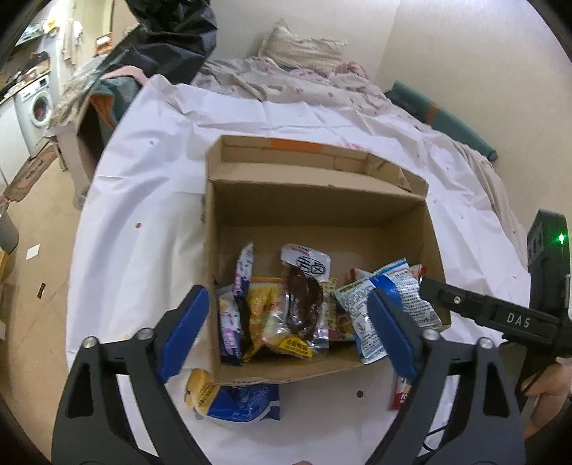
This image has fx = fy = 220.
Quick one: depth of the cardboard box at column 322, row 211 (centimeters)? -> Estimated at 27.4 centimetres.
is the surface at column 346, row 257 nearer to camera compared to the surface at column 321, row 356
Return a boolean. -> false
Report the depth value at the surface at column 197, row 259. [centimeters] -> Its depth is about 28.6 centimetres.
Report the depth value at the surface at column 231, row 198. [centimeters] -> Approximately 22.4 centimetres.
I need to know which is nearer the camera, the surface at column 353, row 85 or the surface at column 418, row 202. -> Closer: the surface at column 418, row 202
Camera distance of the surface at column 430, row 236 (centimeters)? -> The surface at column 430, row 236 sits about 25.2 centimetres away.
